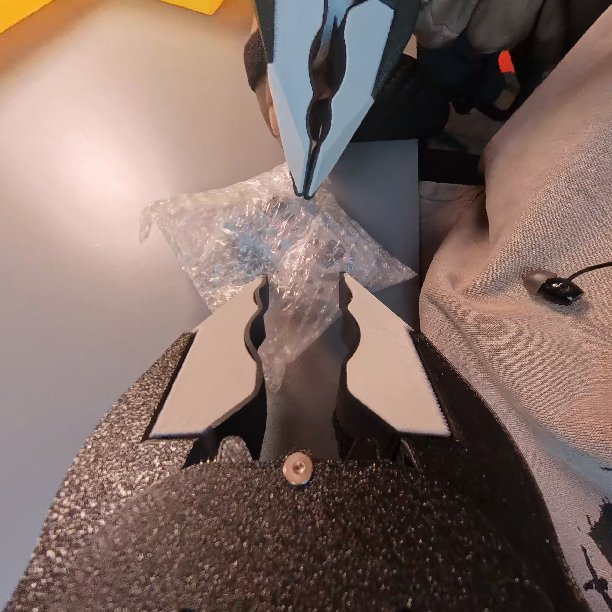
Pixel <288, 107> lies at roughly 140 millimetres from the camera.
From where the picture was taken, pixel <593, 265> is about 115 millimetres away.
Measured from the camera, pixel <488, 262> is 144 millimetres away.
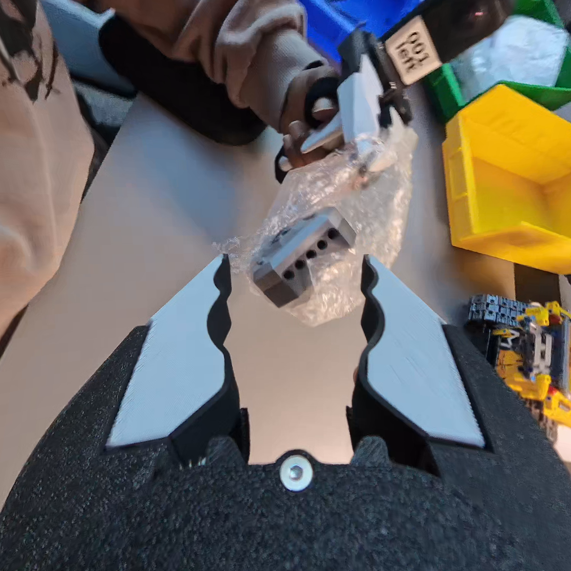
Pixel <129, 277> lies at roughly 269 millimetres from the camera.
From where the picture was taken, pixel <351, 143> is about 156 millimetres away.
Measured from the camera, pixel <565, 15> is 2560 millimetres away.
